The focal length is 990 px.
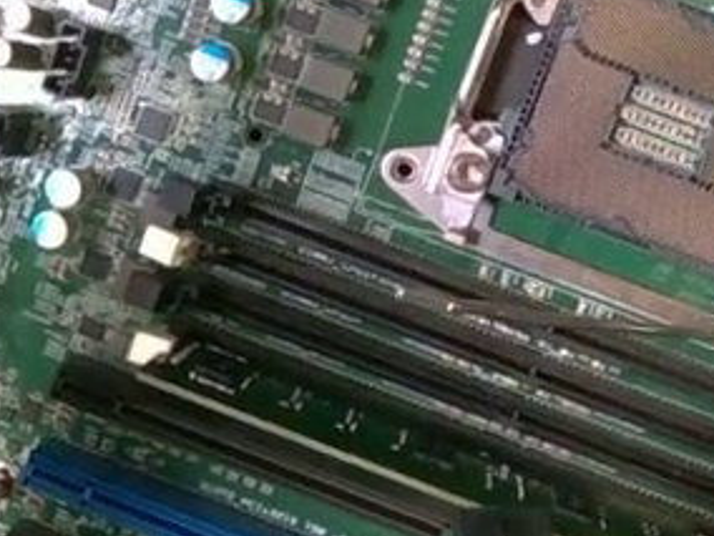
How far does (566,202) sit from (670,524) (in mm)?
72

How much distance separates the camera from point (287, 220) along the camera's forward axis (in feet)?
0.692

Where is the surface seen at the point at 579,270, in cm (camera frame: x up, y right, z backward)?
(0.0, 4.7, -20.9)

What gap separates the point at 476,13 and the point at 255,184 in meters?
0.060

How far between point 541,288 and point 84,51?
0.353 feet

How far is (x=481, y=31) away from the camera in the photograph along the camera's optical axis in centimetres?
20.2

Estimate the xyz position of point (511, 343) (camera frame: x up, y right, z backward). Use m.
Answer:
(-0.016, 0.033, -0.214)

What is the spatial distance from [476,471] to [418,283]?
1.57 inches

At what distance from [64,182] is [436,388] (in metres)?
0.090

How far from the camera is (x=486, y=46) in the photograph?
198mm

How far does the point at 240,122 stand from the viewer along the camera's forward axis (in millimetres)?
214

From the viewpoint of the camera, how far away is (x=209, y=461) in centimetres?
22.9

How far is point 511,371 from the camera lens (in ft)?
0.692

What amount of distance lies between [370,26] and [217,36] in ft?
0.112

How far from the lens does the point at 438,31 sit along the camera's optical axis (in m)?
0.205

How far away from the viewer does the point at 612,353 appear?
0.682 feet

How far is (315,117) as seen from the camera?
20.4cm

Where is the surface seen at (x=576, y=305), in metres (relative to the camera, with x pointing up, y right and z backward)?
(-0.008, 0.047, -0.212)
